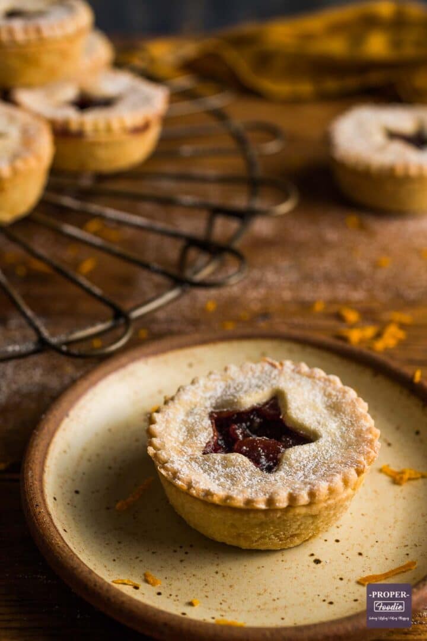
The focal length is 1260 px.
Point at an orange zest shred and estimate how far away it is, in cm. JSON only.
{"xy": [386, 574], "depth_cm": 35.1}
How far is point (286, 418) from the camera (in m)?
0.381
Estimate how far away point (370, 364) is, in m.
0.421
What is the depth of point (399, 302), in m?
0.507
